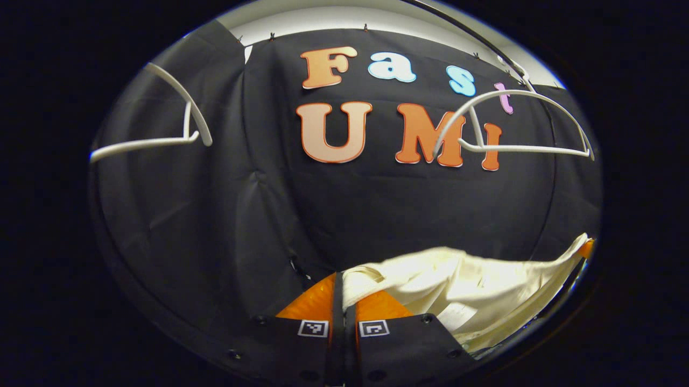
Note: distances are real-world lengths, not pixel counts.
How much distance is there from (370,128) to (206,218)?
0.79 meters

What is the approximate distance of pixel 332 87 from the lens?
63.3 cm

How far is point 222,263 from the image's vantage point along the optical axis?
517mm

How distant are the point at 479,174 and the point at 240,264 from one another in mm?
1286

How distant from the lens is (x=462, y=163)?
27.62 inches

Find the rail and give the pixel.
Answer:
[475,32]

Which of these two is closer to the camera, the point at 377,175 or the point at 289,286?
the point at 377,175

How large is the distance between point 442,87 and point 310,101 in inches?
26.35

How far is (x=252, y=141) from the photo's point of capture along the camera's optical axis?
0.69m

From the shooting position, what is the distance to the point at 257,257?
707 millimetres

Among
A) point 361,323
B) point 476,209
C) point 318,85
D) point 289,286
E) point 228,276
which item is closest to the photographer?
point 361,323

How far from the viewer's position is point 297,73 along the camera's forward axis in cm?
61.1

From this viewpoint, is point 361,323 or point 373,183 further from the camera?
point 373,183

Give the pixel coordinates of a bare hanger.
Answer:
[517,123]

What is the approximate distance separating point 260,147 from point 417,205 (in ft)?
2.71

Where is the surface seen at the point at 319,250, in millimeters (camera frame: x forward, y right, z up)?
(966, -143, -369)

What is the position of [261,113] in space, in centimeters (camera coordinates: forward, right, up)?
(68.0, -39.8, 45.6)

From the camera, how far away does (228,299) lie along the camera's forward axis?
0.48 m

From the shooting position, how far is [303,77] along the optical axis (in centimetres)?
61.7
